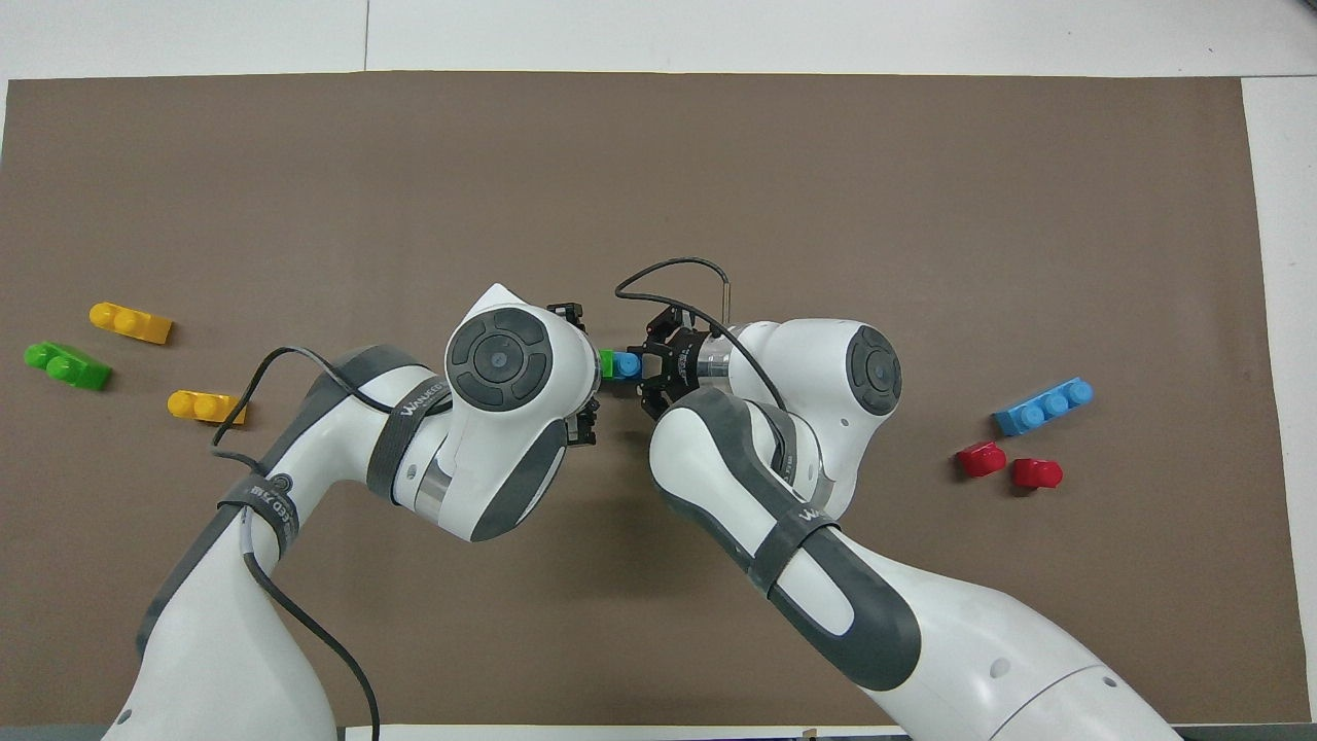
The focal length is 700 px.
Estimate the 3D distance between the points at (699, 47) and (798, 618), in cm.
74.4
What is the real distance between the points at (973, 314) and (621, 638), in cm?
57.8
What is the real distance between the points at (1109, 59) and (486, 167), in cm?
81.1
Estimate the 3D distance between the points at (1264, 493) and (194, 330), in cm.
130.5
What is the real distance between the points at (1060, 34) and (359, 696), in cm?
118.6
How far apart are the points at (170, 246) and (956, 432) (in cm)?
99.5
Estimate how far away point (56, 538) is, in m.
0.84
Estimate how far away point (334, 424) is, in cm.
48.2
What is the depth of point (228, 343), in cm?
85.6
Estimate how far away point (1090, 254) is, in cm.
87.9
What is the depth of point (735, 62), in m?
0.91
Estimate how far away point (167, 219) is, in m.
0.88
